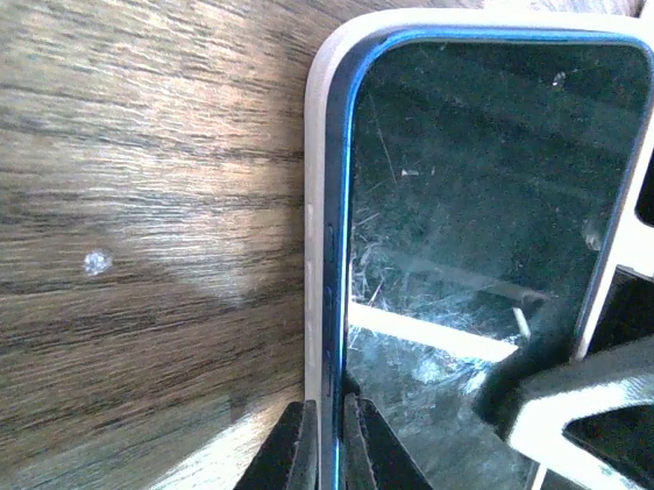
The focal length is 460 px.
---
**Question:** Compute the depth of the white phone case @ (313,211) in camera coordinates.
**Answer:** 0.087 meters.

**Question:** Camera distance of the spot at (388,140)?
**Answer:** 0.080 meters.

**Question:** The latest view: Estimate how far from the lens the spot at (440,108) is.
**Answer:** 0.082 meters.

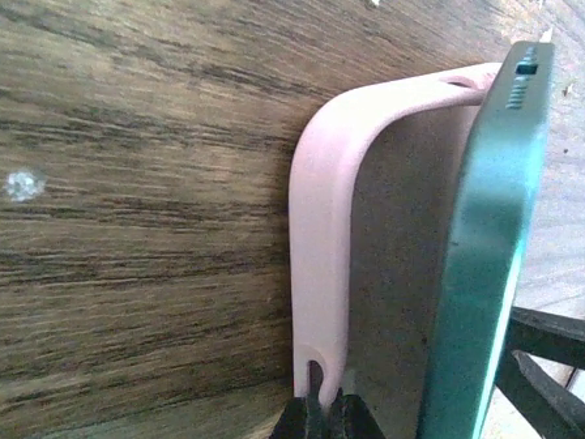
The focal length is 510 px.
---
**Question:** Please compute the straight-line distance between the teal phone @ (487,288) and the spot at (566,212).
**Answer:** 0.151 meters.

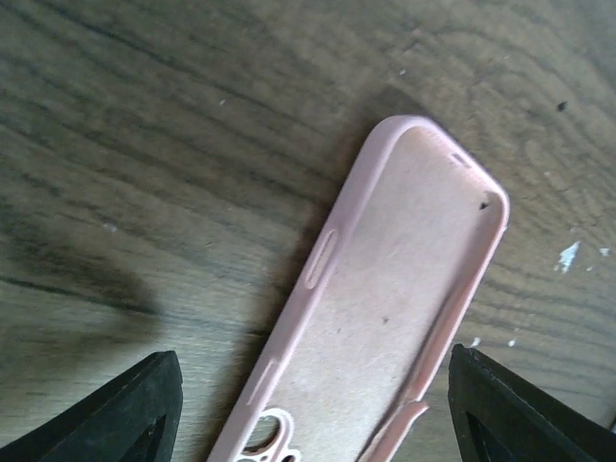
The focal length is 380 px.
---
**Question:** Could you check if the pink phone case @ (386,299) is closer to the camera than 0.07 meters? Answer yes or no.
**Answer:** No.

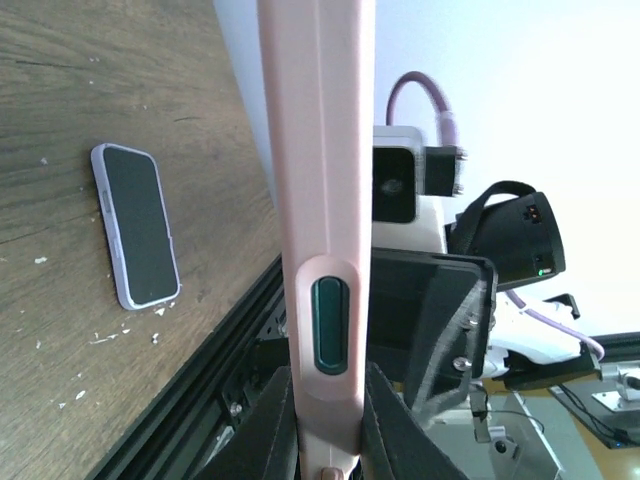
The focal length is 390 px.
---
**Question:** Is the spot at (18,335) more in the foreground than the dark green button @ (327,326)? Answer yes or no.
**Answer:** No.

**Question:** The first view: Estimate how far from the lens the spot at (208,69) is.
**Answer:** 0.067 meters.

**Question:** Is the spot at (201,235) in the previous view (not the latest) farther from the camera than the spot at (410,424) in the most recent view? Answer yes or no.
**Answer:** Yes.

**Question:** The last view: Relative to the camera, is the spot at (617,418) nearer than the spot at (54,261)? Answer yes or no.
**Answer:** No.

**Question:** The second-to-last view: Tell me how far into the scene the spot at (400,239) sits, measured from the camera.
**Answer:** 0.142 meters.

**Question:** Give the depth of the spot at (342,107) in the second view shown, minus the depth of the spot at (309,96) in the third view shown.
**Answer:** -0.030 meters.

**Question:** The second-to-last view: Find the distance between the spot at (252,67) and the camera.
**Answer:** 0.100 meters.

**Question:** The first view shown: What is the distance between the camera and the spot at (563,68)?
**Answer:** 0.086 meters.

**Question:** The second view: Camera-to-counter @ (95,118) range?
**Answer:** 0.060 meters.

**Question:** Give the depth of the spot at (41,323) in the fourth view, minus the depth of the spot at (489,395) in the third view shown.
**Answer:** 0.202 meters.

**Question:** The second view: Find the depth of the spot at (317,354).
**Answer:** 0.085 meters.

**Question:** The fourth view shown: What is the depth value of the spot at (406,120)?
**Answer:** 0.699 meters.

